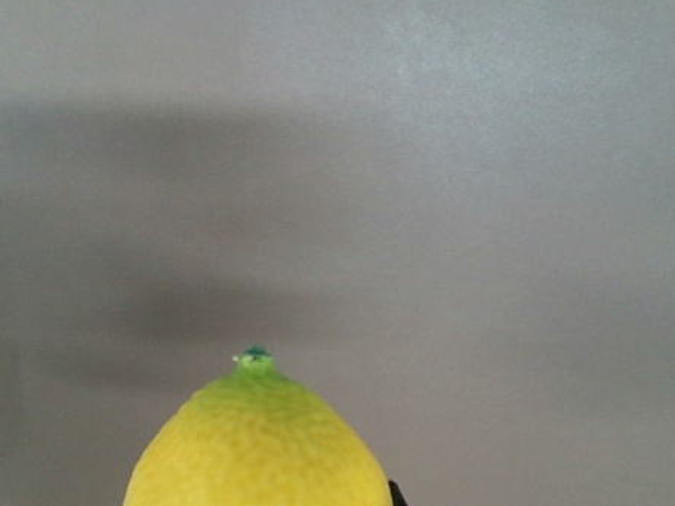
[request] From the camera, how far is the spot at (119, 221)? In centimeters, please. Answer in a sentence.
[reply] From the lens, the spot at (119, 221) is about 31.4 cm away.
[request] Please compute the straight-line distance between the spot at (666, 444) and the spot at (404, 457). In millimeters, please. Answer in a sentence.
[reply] The segment joining the spot at (666, 444) and the spot at (404, 457) has a length of 162 mm.
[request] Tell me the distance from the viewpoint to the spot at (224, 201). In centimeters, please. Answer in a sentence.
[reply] Looking through the camera, the spot at (224, 201) is about 31.3 cm away.
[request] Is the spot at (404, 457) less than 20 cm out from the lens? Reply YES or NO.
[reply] NO.
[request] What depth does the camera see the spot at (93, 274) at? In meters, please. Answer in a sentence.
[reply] The camera sees the spot at (93, 274) at a depth of 0.321 m.
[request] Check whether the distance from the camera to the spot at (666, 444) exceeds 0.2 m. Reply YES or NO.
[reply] YES.
